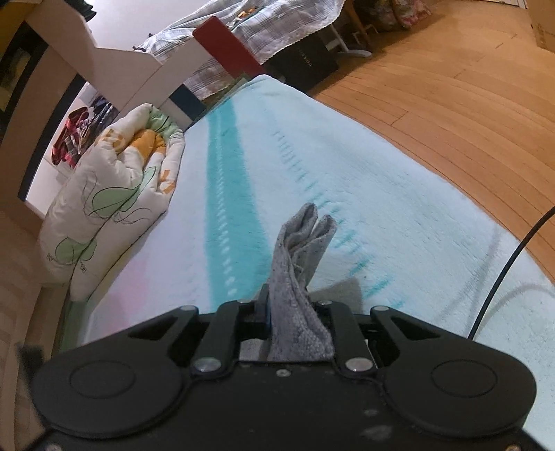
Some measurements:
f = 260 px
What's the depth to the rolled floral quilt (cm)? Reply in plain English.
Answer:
Depth: 50.6 cm.
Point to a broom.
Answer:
I can't answer that: there isn't a broom in the photo.
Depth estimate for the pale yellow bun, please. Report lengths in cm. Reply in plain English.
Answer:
I'd need a view that shows the pale yellow bun, and this one doesn't.
